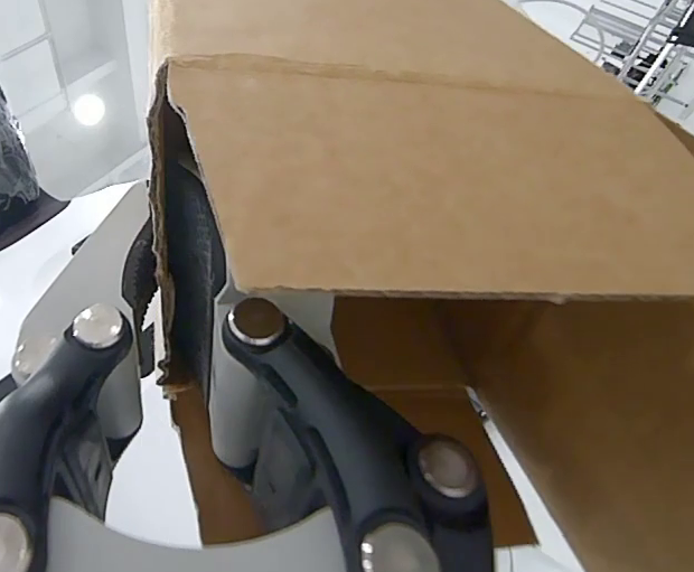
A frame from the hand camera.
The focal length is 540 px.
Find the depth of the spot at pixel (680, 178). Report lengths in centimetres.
Approx. 11.8 centimetres.
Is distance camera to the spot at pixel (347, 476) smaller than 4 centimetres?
No.
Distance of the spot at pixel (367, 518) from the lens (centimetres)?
Approx. 7.0 centimetres.
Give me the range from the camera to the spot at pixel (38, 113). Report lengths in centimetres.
Approx. 359.2 centimetres.
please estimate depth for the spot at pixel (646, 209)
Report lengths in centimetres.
Approx. 10.8 centimetres.
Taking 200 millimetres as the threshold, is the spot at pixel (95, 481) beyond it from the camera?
No.
